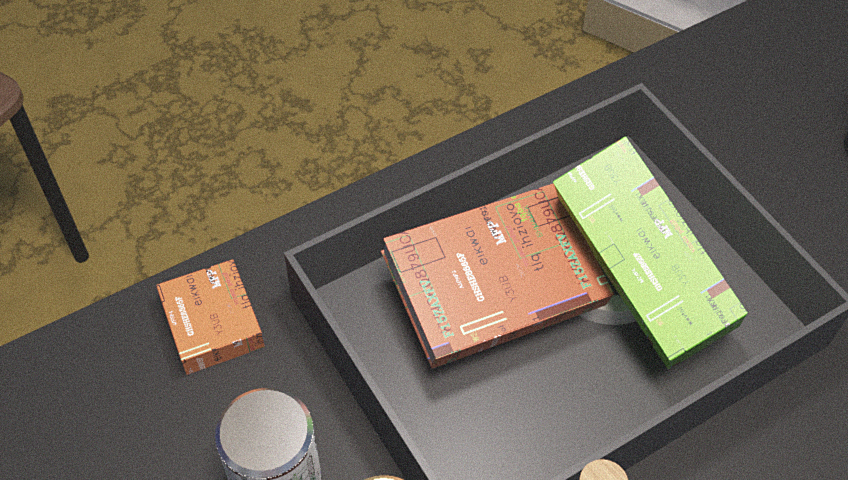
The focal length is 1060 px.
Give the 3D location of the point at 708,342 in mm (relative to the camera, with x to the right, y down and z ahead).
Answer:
(246, 89, 914)

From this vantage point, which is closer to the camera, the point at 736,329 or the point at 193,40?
the point at 736,329

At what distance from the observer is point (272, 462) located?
2.575ft

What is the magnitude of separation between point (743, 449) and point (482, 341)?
0.24 m

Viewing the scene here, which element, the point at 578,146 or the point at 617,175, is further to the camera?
the point at 578,146

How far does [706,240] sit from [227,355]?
47.3cm

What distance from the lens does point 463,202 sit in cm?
102.7

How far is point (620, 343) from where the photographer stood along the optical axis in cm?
96.9

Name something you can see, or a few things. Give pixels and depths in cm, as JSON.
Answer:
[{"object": "box", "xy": [210, 316], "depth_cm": 95.1}, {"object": "book", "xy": [494, 274], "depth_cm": 93.2}]

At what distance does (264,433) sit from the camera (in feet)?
2.62

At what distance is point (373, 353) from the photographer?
3.147 ft

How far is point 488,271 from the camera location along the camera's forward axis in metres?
0.93

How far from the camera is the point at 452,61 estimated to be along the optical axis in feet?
7.65

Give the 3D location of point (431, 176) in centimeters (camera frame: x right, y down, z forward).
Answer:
(0.8, -6.5, 108.0)

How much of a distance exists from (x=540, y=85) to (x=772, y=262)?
53.60 inches

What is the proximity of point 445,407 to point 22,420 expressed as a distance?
1.210ft

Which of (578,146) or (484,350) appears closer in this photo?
(484,350)

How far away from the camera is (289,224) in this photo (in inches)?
41.06
